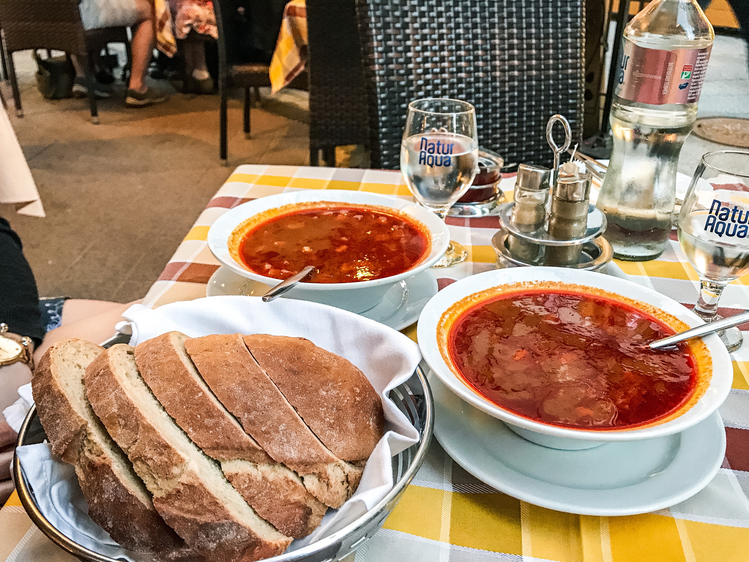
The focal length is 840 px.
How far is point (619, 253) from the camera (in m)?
0.777
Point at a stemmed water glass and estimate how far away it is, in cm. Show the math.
Location: (731, 223)
Edges: (708, 322), (748, 153)
Size in pixels = sqrt((748 - 708)**2 + (322 - 153)**2) = 174 px
Physical size ~ 12.6 cm
Depth = focal length * physical size / size in pixels = 840 * 12.6 / 174 = 60.8 cm
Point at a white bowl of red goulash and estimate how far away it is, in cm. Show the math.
Location: (571, 356)
Edges: (418, 326), (730, 388)
Size in pixels = sqrt((730 - 418)**2 + (388 - 326)**2) = 318 px
Physical size ~ 20.8 cm
Depth = focal length * physical size / size in pixels = 840 * 20.8 / 318 = 54.9 cm
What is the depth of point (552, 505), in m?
0.476
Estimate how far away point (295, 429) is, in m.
0.460
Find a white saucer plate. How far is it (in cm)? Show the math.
Location: (583, 467)
Edges: (442, 445), (711, 477)
Size in pixels = sqrt((711 - 442)**2 + (477 - 445)**2) = 271 px
Physical size ~ 16.4 cm
Depth = focal length * physical size / size in pixels = 840 * 16.4 / 271 = 50.8 cm
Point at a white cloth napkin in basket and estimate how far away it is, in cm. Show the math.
Location: (255, 320)
Edges: (24, 471), (417, 346)
Size in pixels = sqrt((417 - 24)**2 + (471 - 346)**2) = 412 px
Physical size ~ 26.6 cm
Depth = focal length * physical size / size in pixels = 840 * 26.6 / 412 = 54.2 cm
